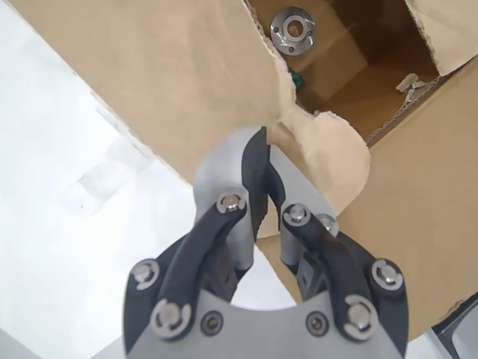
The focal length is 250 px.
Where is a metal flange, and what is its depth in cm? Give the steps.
Pixel: (293, 29)
Edge pixels: (292, 7), (292, 56)
Span in the image = 56 - 7 = 49 px
Physical span ≈ 5.8 cm
Depth = focal length × physical span / span in the image = 250 × 5.8 / 49 = 29.6 cm
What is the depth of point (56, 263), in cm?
34.1
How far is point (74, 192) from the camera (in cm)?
32.2
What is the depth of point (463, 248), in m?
0.163
